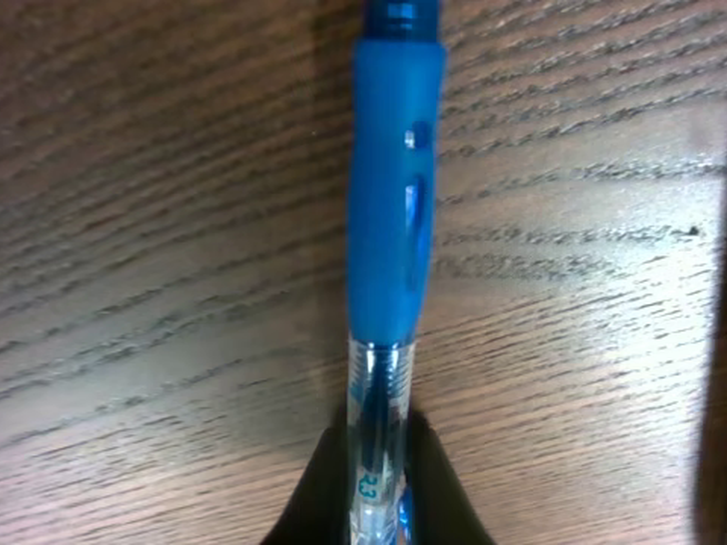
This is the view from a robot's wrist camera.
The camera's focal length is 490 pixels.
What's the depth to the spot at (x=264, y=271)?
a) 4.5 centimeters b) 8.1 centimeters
b) 8.1 centimeters
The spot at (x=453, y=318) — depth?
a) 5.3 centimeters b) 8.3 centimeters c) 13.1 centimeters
b) 8.3 centimeters
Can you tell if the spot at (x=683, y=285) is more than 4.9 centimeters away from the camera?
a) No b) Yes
b) Yes
